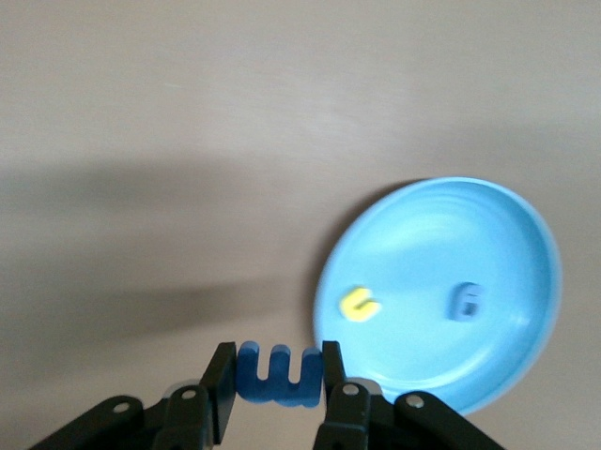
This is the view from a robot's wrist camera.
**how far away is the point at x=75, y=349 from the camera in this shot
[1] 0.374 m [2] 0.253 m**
2

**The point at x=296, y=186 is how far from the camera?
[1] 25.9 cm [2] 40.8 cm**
1

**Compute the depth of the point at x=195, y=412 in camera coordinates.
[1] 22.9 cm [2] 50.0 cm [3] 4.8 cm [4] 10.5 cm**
4

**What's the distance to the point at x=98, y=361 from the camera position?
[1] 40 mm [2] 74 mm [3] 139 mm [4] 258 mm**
4

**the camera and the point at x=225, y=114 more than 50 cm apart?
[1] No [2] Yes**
1

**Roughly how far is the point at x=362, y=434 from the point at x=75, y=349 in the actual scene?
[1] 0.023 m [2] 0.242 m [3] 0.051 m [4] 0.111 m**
2

